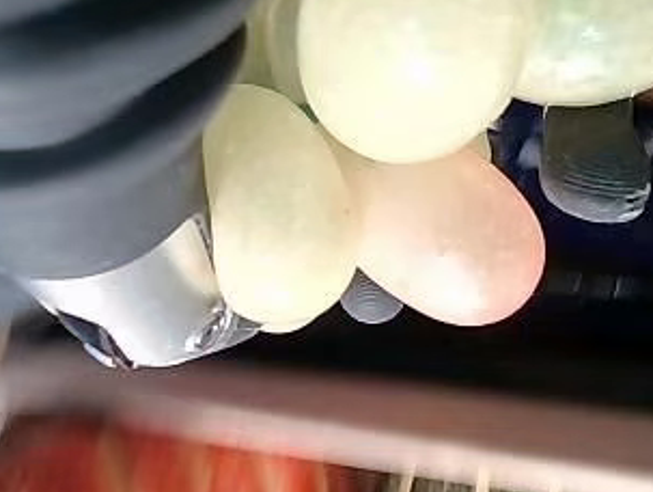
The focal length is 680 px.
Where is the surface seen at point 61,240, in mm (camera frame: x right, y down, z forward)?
(-26, 0, 72)

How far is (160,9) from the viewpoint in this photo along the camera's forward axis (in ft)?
0.190

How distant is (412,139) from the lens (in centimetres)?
7.9

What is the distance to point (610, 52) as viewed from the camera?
0.077 meters

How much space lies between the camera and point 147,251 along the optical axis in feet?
0.253

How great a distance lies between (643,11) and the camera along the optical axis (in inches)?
2.90

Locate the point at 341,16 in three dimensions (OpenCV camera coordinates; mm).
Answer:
(2, -25, 76)

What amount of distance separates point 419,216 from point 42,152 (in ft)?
0.144

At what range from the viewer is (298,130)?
0.083 metres

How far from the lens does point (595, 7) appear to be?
75 mm

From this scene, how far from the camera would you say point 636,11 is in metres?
0.074
